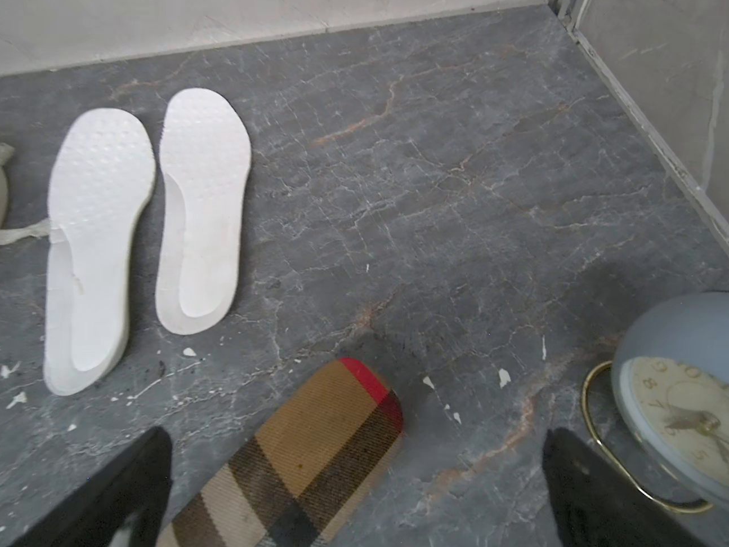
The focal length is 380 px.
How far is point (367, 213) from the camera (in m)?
0.308
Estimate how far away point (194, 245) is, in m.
0.286
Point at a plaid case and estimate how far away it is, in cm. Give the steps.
Pixel: (280, 498)
Opposite edges: (241, 448), (333, 537)
Apparent size = sqrt((333 - 241)**2 + (537 - 448)**2) = 128 px
Actual size ~ 5.9 cm
Depth = focal length * actual size / apparent size = 380 * 5.9 / 128 = 17.5 cm
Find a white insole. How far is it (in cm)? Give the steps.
Pixel: (205, 151)
Opposite edges: (165, 211), (241, 212)
Apparent size = sqrt((241 - 165)**2 + (212 - 211)**2) = 76 px
Actual size ~ 6.3 cm
Depth = focal length * actual size / apparent size = 380 * 6.3 / 76 = 31.5 cm
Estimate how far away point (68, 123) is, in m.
0.385
